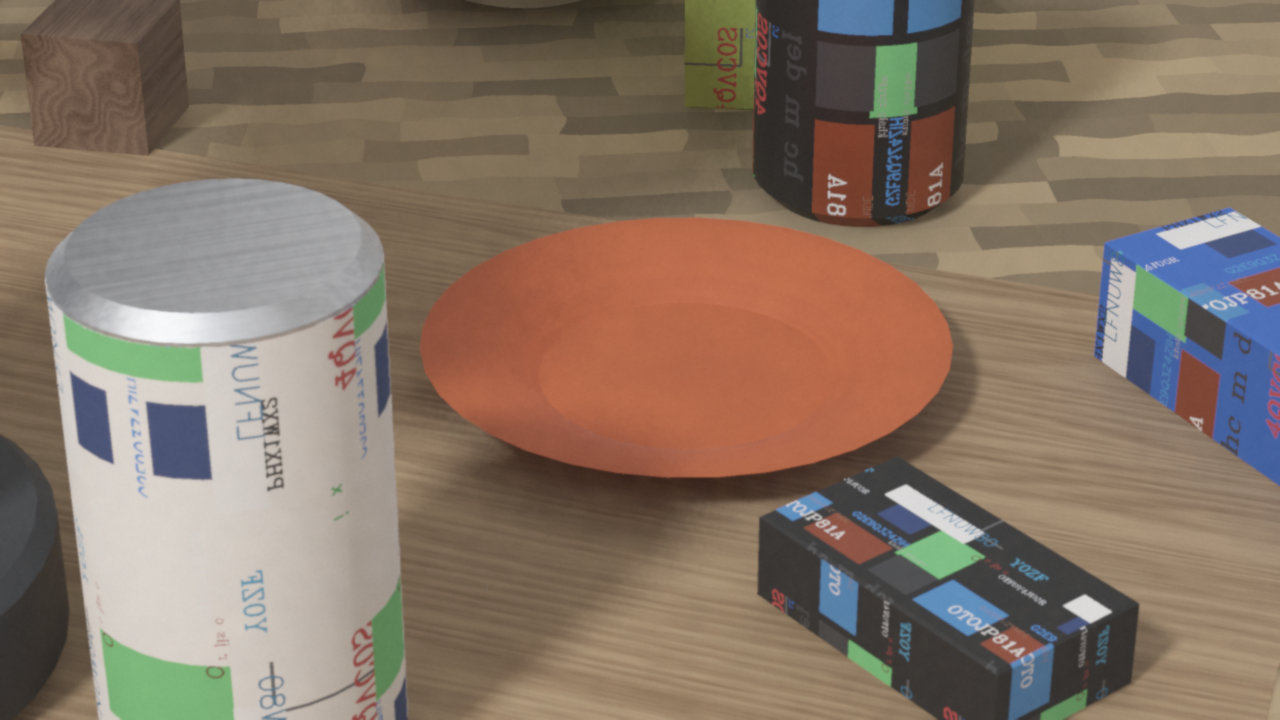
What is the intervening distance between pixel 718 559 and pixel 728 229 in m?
0.15

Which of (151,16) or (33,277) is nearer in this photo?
(33,277)

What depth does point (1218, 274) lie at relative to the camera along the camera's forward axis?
71.2 centimetres

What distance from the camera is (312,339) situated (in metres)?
0.52

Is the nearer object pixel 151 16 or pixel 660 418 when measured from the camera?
pixel 660 418

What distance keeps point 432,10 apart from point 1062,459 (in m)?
0.35

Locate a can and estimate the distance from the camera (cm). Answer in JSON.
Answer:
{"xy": [231, 454], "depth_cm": 52.5}

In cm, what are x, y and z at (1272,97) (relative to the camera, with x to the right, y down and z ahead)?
(20.6, -8.6, 89.7)

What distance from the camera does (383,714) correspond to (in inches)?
22.75

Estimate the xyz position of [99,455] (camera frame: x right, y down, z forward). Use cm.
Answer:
(-10.5, 1.9, 53.4)

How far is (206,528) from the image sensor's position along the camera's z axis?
20.98 inches

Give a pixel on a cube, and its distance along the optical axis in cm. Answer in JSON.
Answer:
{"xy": [105, 74], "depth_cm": 84.7}

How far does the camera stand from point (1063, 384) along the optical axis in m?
0.73

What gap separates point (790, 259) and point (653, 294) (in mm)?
40

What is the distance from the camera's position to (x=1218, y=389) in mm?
701

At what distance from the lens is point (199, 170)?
33.43 inches

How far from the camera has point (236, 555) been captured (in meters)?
0.54

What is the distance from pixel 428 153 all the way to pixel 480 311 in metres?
0.13

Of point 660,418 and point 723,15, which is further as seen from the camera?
point 723,15
